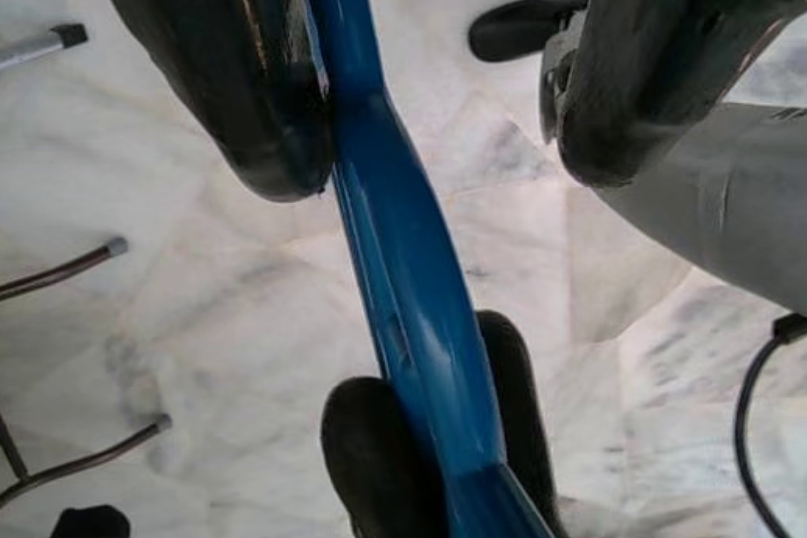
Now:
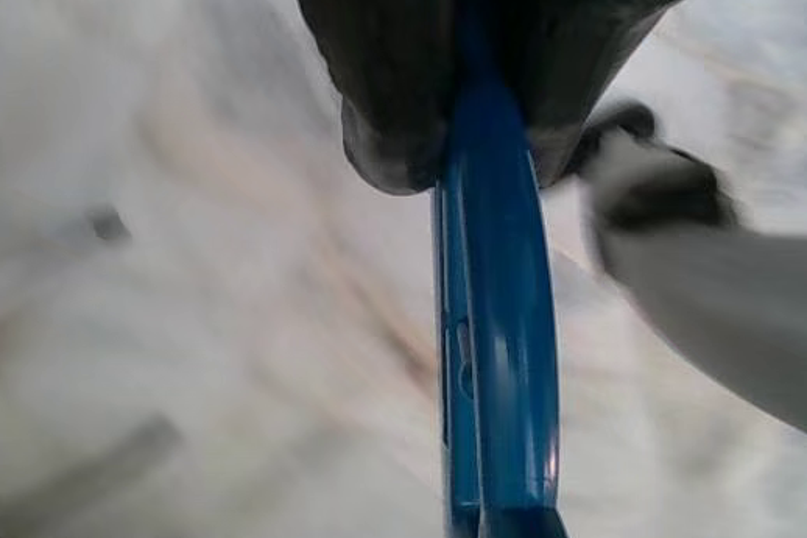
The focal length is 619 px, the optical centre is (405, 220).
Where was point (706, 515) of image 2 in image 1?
[600, 374]
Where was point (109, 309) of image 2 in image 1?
[67, 122]
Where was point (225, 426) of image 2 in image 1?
[176, 248]
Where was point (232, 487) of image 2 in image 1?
[179, 304]
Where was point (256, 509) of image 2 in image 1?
[200, 326]
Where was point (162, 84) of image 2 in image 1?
out of view
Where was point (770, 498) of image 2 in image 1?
[656, 366]
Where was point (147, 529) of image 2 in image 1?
[95, 334]
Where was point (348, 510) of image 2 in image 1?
[285, 336]
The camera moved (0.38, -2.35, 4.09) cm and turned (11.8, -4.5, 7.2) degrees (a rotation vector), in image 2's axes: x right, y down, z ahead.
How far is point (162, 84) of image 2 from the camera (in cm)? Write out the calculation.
In image 1: out of view, so can't triangulate
Depth: about 71.4 cm
